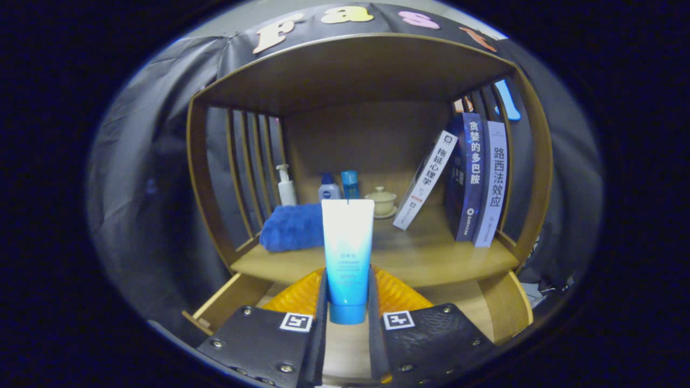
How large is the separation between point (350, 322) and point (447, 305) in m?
0.082

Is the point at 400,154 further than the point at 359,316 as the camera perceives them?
Yes

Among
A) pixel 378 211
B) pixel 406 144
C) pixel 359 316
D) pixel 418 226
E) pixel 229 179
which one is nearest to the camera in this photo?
pixel 359 316

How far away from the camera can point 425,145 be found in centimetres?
46.4

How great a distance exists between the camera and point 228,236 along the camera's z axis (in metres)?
0.280

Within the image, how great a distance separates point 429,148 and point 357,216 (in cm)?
41.4

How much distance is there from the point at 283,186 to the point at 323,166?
0.473 ft

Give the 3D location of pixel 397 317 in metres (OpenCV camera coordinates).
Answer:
(0.022, 0.061, 0.061)

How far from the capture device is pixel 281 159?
508mm

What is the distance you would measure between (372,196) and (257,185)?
0.963 feet

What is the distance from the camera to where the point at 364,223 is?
12.1 centimetres

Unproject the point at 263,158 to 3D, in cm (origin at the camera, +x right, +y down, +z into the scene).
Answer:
(-23.2, -13.3, 42.7)

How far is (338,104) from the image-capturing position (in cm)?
44.8

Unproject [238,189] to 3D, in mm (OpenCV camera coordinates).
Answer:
(-234, -27, 319)

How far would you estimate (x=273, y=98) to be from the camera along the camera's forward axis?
1.028 feet

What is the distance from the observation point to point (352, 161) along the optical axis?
0.516 meters

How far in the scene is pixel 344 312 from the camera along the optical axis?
10.8cm

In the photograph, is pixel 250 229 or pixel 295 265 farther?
pixel 250 229

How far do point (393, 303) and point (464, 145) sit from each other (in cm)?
29.4

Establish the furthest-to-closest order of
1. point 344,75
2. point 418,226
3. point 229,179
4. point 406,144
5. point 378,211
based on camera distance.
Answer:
point 229,179
point 406,144
point 378,211
point 418,226
point 344,75

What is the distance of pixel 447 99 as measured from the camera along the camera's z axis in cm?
37.2

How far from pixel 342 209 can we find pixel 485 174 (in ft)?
0.853

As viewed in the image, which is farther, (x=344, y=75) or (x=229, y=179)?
(x=229, y=179)
